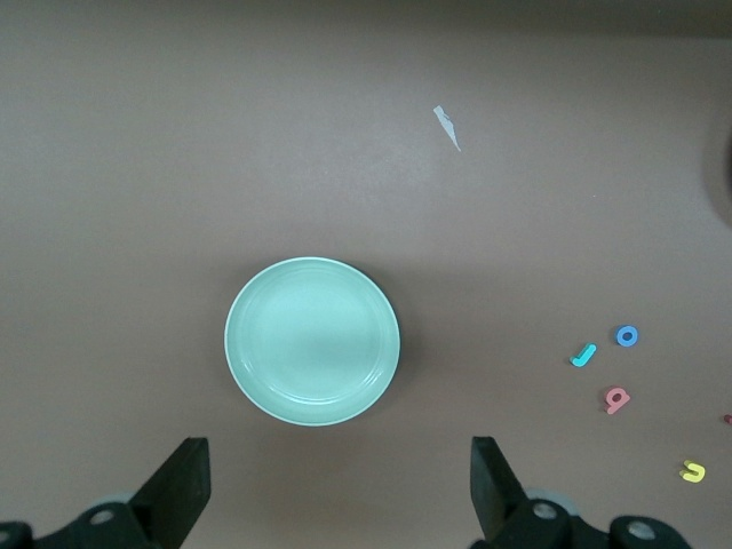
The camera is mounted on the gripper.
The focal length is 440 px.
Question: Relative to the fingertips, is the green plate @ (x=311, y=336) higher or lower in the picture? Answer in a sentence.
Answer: In the picture, the green plate @ (x=311, y=336) appears higher than the fingertips.

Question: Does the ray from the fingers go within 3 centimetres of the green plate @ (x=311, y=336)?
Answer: No.

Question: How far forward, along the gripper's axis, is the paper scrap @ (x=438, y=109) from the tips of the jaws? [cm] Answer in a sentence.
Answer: Moving straight along its axis, the tool tip reaches the level of the paper scrap @ (x=438, y=109) after 33.9 centimetres.

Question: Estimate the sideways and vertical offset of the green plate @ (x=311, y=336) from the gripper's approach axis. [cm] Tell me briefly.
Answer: It's 5.8 centimetres to the left and 3.6 centimetres down.

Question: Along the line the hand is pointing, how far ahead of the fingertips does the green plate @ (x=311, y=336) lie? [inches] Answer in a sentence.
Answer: Depth-wise, along the approach, the green plate @ (x=311, y=336) lies in front of the fingers by 13.9 inches.

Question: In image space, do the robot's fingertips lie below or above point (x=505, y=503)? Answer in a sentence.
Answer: The robot's fingertips appear above point (x=505, y=503) in the frame.

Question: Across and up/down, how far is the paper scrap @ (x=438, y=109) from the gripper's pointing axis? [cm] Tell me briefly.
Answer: Go 8.5 centimetres to the right and 21.9 centimetres up.

